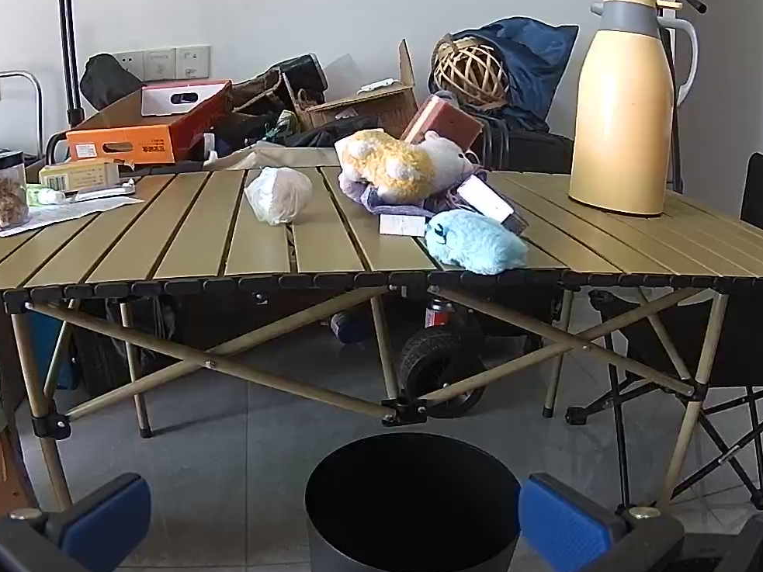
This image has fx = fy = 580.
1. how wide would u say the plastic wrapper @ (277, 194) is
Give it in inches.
2.5 in
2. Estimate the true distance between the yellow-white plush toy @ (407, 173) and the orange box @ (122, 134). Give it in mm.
641 mm
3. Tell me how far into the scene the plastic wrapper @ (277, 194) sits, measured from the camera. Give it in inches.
23.0 in
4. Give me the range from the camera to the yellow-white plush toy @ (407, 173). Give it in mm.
554 mm
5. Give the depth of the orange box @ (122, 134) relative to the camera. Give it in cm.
95.4 cm
